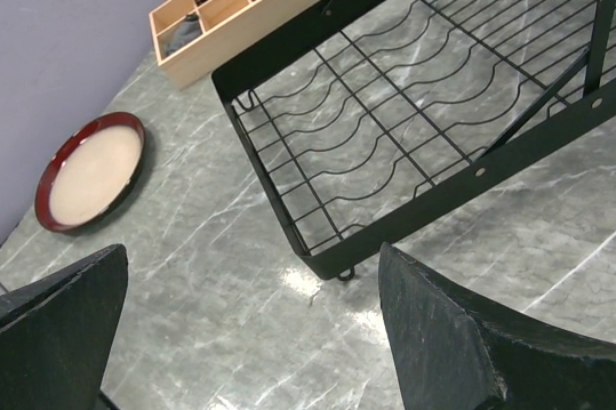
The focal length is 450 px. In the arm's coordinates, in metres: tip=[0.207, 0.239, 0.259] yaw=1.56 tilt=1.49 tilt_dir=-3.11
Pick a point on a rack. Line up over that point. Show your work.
Rack: at (461, 57)
Going straight down, the gripper lands at: (416, 395)
Error right in the picture ≈ 0.106 m
Error up in the picture ≈ 0.317 m
Picture right, in the arm's axes = (cos(yaw), sin(yaw)) = (cos(1.56), sin(1.56)) = (0.011, 1.000)
Picture up, in the arm's axes = (-sin(yaw), cos(yaw)) = (-1.000, 0.011)
Move = error right * picture right + error up * picture up = 0.106 * (0.011, 1.000) + 0.317 * (-1.000, 0.011) = (-0.316, 0.109) m
Goal = tip + move = (0.207, 0.239) + (-0.316, 0.109) = (-0.109, 0.348) m
Distance to move = sqrt((-0.316)^2 + 0.109^2) = 0.334 m
Lined up before the move (within 0.02 m)? 0.334 >= 0.02, so no
